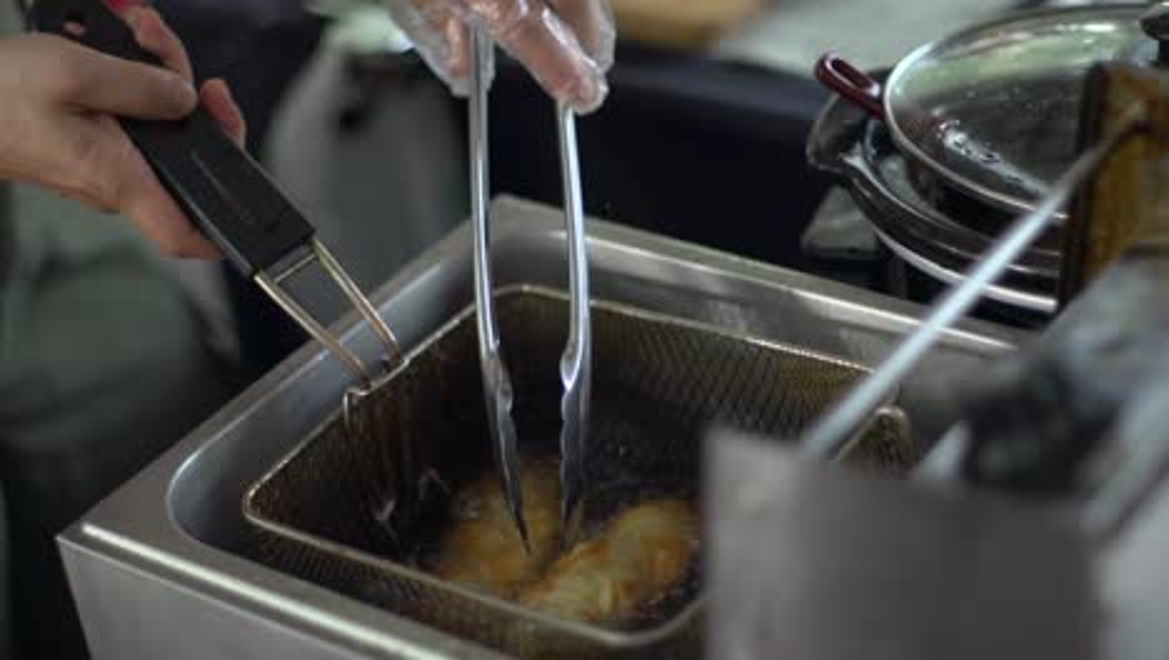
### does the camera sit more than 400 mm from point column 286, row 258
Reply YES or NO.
YES

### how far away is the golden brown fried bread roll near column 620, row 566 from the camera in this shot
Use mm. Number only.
993

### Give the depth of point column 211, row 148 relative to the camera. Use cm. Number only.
99.9

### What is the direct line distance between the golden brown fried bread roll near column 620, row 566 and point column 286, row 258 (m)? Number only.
0.194

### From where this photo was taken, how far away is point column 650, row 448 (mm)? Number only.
1086

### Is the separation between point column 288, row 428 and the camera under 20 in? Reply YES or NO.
NO

